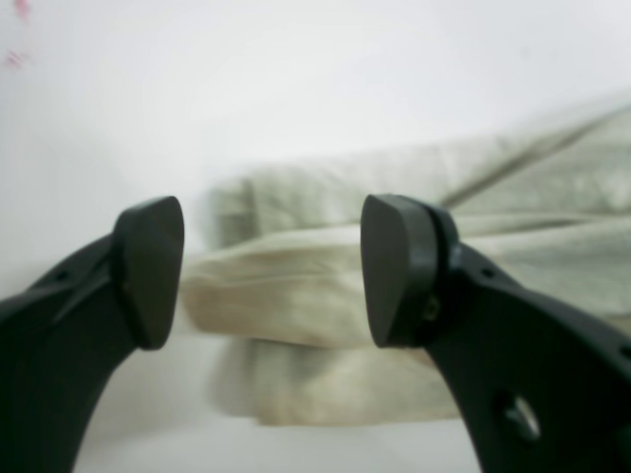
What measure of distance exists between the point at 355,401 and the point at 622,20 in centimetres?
22.4

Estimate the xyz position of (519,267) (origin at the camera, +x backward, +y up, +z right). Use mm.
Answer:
(-184, -15, 99)

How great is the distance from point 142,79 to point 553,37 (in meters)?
0.232

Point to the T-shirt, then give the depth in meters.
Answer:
[315,295], 0.200 meters

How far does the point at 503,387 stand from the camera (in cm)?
7.2

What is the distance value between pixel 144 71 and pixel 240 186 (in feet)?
0.342

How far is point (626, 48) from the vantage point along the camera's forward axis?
0.174 meters

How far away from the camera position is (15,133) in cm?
23.6

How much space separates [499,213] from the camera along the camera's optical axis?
0.613ft

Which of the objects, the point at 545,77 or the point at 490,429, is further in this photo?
the point at 545,77

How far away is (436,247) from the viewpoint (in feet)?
0.269

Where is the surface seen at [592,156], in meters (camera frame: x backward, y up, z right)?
(-0.177, 0.037, 0.127)

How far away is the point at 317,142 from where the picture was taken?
20.3cm

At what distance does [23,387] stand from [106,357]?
0.83 inches

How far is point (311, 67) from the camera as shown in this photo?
204mm

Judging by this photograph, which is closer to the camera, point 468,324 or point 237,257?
point 468,324

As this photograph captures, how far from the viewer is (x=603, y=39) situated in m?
0.176
